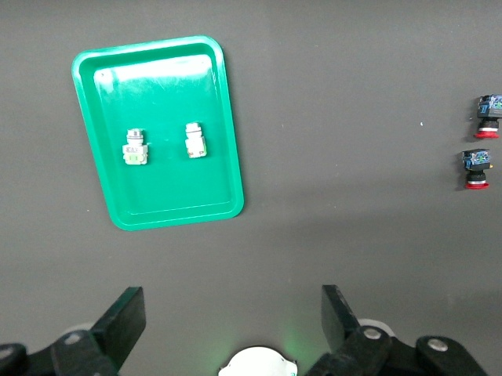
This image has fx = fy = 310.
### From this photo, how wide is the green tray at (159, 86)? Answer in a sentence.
It's about 26.3 centimeters across.

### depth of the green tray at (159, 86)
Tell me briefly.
Around 55.4 centimeters.

